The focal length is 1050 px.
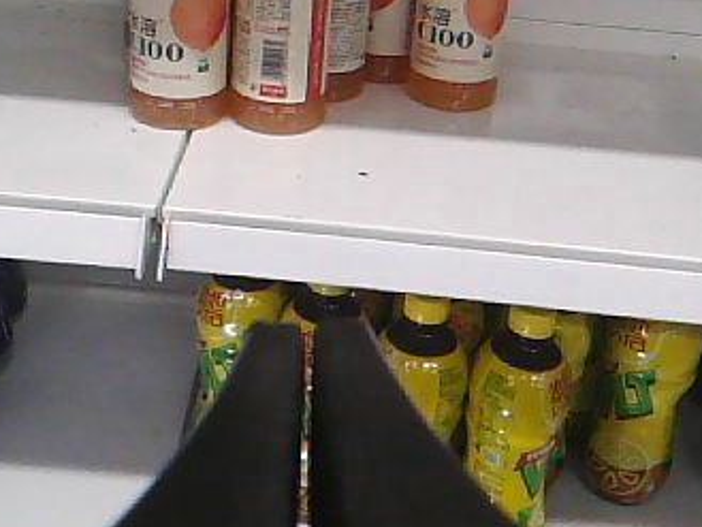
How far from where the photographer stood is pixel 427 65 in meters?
0.728

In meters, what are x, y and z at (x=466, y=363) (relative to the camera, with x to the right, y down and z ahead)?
(0.077, 0.067, 0.732)

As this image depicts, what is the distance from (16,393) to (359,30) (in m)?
0.437

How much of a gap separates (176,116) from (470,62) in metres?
0.207

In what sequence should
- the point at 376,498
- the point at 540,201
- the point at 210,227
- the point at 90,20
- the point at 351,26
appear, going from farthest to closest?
the point at 90,20 → the point at 351,26 → the point at 540,201 → the point at 210,227 → the point at 376,498

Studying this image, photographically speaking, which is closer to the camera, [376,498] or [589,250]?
[376,498]

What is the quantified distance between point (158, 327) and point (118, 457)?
17.3 cm

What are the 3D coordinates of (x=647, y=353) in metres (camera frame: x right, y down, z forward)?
(0.211, 0.063, 0.783)

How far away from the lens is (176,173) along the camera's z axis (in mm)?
622

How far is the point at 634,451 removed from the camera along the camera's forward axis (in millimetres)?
828

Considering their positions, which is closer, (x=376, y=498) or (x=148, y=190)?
(x=376, y=498)

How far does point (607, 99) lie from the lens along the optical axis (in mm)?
780

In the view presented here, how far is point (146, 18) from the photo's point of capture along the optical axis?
0.636 metres

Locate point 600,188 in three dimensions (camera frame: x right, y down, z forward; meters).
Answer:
(0.152, -0.046, 0.654)

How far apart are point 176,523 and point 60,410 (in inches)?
33.33

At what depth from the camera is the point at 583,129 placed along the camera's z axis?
73.1cm

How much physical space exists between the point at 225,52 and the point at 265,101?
4.1 centimetres

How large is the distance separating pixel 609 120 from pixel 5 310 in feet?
1.747

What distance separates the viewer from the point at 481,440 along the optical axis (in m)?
0.739

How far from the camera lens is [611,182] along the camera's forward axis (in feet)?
2.177

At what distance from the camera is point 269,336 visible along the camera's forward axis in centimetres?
11.5

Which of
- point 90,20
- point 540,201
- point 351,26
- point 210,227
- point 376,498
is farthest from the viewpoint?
point 90,20

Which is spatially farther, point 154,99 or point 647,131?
point 647,131
